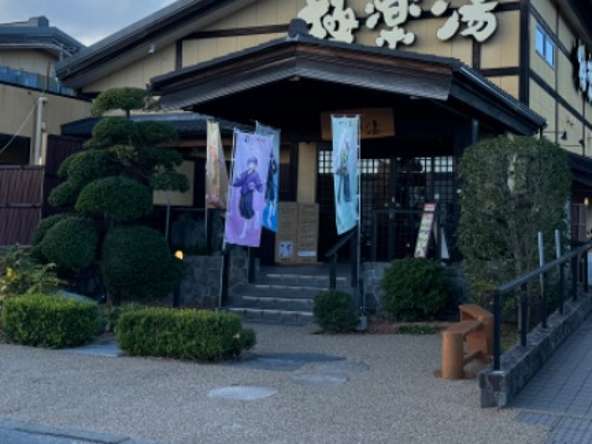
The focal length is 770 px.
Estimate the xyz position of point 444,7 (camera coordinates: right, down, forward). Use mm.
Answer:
(3130, -4537, 15898)

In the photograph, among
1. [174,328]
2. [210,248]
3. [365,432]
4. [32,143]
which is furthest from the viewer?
[32,143]

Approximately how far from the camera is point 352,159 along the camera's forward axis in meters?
11.9

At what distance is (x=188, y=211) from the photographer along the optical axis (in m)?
15.5

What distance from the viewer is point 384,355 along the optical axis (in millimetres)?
9752

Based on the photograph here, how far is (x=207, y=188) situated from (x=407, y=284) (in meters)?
3.72

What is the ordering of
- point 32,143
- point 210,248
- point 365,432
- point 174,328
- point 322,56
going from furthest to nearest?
point 32,143 → point 210,248 → point 322,56 → point 174,328 → point 365,432

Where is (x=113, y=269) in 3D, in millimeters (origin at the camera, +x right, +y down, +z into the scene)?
(-2835, 719, 12656)

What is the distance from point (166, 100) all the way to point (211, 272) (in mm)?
3147

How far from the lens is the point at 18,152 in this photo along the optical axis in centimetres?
2107

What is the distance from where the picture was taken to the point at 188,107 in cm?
1405

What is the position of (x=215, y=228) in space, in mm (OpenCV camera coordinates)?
(-1471, 101, 14750)

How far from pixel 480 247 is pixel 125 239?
18.5ft

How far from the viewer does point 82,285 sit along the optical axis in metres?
14.1

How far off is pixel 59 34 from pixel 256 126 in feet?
55.9

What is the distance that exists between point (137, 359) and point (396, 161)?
727 centimetres

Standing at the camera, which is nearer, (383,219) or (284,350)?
(284,350)

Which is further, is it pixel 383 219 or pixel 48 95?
pixel 48 95

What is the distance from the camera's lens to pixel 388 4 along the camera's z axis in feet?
54.4

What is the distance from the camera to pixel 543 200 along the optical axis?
10.2m

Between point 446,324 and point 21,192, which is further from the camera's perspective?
point 21,192

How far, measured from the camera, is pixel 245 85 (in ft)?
42.2

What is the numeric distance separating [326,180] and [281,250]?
186 cm
